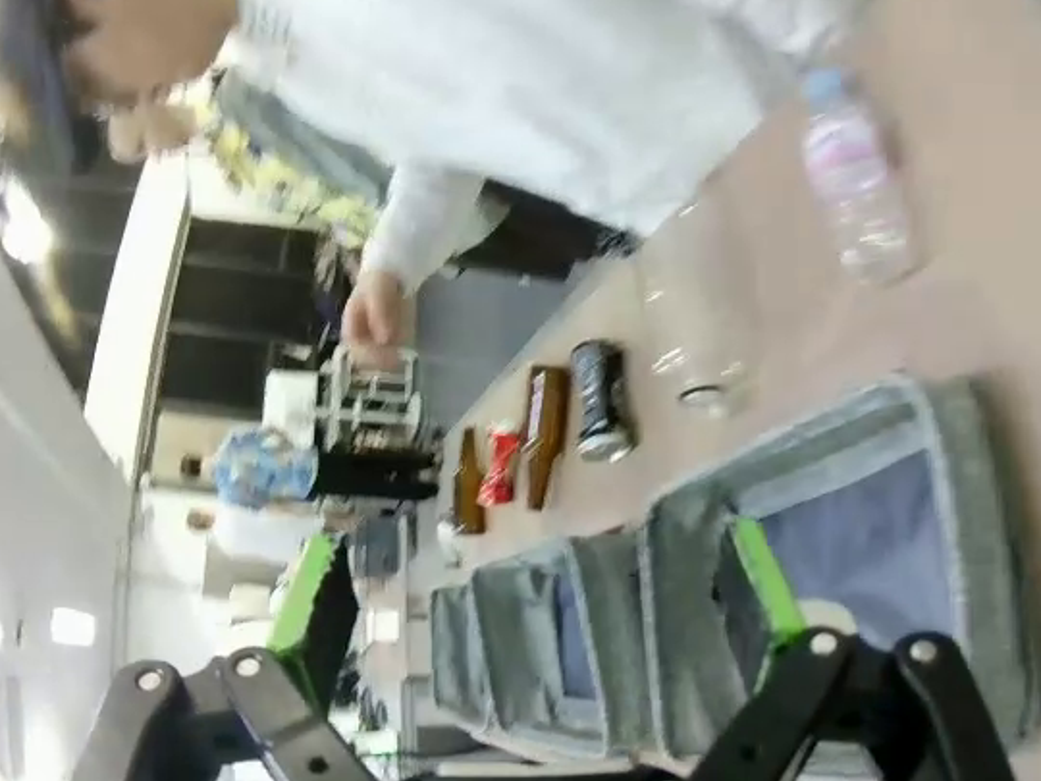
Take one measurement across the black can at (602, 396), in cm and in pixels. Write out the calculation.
True size ≈ 13.4 cm
Edges: (599, 339), (607, 460)
Apparent size = √((607 - 599)² + (460 - 339)²) = 121 px
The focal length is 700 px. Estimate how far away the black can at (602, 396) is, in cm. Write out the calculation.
Depth = focal length × true size / apparent size = 700 × 13.4 / 121 = 77.5 cm
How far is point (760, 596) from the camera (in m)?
0.11
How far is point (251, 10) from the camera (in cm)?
55.2
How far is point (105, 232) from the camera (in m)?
4.12
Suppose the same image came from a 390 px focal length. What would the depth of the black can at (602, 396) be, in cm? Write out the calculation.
Depth = focal length × true size / apparent size = 390 × 13.4 / 121 = 43.2 cm
